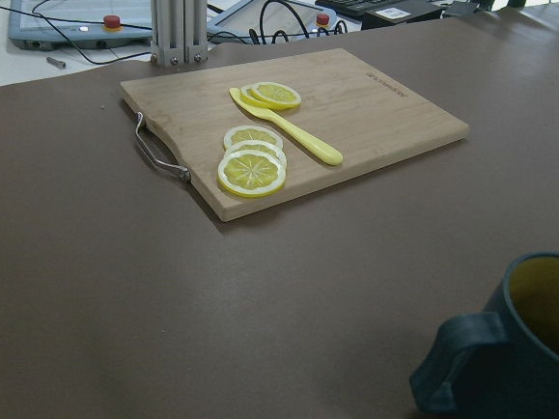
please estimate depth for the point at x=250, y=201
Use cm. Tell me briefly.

Looks like 37.1 centimeters.

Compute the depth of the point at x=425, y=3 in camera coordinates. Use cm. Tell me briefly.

Approximately 111.2 centimeters.

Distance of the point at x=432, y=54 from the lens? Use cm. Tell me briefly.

Looks like 72.6 centimeters.

